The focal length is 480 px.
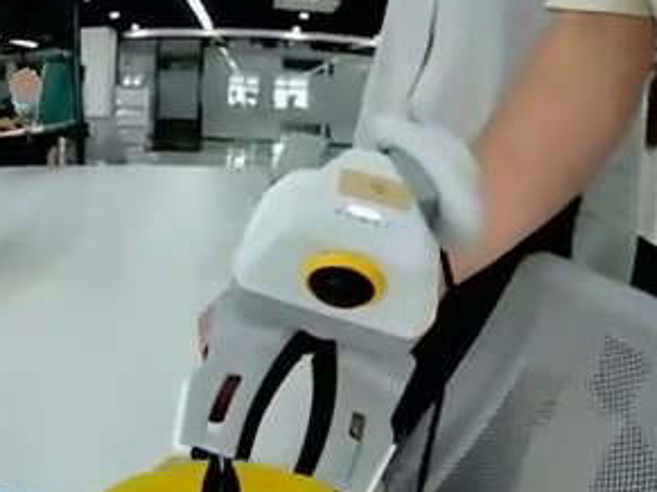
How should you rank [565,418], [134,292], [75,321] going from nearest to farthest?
[565,418]
[75,321]
[134,292]

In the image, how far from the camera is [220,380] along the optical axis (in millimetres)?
176

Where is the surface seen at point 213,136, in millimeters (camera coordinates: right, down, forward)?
(-1157, -1135, 4724)

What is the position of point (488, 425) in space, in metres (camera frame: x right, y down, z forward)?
(0.123, 0.127, 0.320)

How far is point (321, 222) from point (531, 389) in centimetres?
23.1

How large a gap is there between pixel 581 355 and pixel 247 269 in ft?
0.76

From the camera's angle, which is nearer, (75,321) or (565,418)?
(565,418)

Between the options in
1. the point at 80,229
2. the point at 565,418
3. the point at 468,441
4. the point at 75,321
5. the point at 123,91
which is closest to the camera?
the point at 565,418

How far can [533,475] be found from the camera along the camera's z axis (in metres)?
0.26

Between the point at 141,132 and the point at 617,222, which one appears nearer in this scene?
the point at 617,222

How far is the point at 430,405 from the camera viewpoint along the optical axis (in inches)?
14.09

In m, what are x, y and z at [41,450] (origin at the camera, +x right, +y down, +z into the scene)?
(-0.185, 0.140, 0.256)

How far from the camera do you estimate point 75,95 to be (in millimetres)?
1529

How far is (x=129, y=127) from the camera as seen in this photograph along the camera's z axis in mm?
4498

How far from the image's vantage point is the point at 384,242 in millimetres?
153

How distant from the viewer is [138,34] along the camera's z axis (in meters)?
4.30

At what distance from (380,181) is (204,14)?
4974 millimetres

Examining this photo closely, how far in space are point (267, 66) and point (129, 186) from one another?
3.88 meters

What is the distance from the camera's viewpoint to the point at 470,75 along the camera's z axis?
46.7 centimetres

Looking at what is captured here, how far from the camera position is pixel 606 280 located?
27.6cm

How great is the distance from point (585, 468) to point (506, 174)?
7.20 inches

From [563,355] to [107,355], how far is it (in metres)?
0.37

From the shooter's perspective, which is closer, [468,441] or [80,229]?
[468,441]
